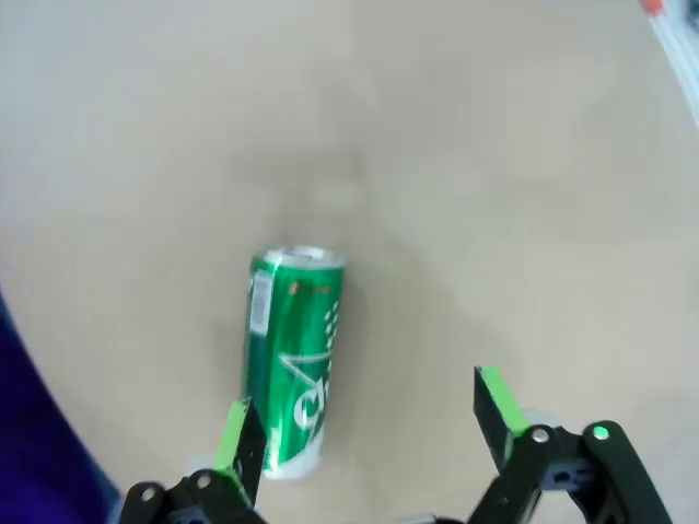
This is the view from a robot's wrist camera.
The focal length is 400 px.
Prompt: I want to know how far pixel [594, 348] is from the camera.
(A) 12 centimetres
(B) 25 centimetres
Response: B

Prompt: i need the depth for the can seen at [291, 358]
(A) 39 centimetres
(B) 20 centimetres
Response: B

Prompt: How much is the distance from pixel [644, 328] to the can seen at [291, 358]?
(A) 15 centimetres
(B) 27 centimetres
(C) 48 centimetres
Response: B

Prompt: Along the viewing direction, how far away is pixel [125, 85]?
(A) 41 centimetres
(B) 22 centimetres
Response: B

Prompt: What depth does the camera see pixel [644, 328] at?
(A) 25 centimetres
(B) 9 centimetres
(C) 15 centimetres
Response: A

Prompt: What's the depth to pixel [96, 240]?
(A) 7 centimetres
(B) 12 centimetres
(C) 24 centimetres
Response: C

